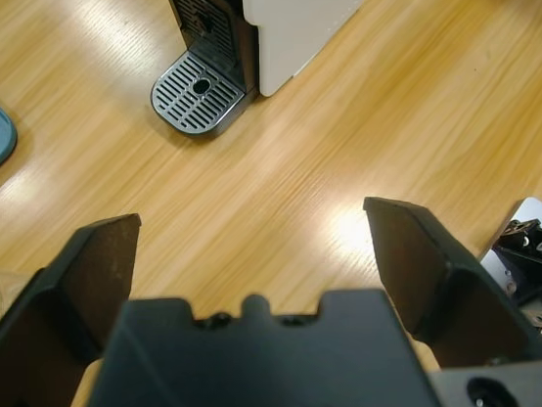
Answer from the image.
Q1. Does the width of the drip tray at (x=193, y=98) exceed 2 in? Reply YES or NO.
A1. YES.

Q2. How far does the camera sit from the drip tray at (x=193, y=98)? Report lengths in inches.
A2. 11.7 in.

